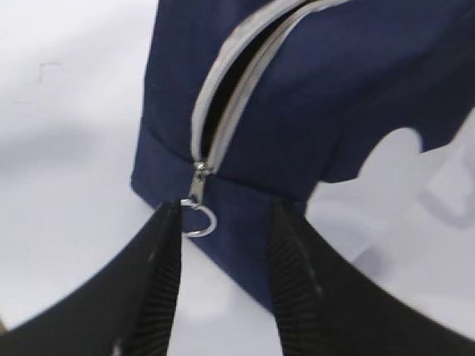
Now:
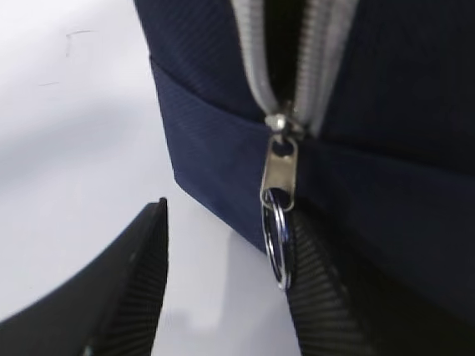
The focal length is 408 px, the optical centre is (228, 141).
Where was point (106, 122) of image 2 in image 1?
[71, 139]
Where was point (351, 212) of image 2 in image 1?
[226, 209]
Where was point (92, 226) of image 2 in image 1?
[60, 211]
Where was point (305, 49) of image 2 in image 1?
[215, 141]
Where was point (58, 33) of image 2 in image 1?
[32, 60]
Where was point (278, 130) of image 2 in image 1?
[199, 169]
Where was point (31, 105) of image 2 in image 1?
[9, 117]
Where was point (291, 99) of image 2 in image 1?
[207, 156]
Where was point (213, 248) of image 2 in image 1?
hidden
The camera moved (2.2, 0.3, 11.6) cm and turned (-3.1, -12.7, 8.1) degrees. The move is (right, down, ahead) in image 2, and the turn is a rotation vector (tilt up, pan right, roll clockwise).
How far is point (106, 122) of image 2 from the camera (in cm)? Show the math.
In image 1: (71, 139)
Lens distortion: small
With the camera's turn undone = (71, 139) rotated by (3.1, 12.7, -8.1) degrees = (168, 132)
Shift in x = 168 - 106 = 62 px
Pixels from centre = 168 - 228 = -60 px
Depth = (focal length * move right - pixels from centre * move ahead) / shift = (408 * 2.2 - (-60) * 11.6) / 62 = (897.6 - (-696)) / 62 = 1593.6 / 62 = 25.7 cm
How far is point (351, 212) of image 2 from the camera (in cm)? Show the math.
In image 1: (226, 209)
Lens distortion: small
With the camera's turn undone = (226, 209) rotated by (3.1, 12.7, -8.1) degrees = (326, 181)
Shift in y = 181 - 212 = -31 px
Pixels from centre = 181 - 141 = 40 px
Depth = (focal length * move down - pixels from centre * move ahead) / shift = (408 * 0.3 - 40 * 11.6) / (-31) = (122.4 - 464) / (-31) = -341.6 / (-31) = 11.0 cm
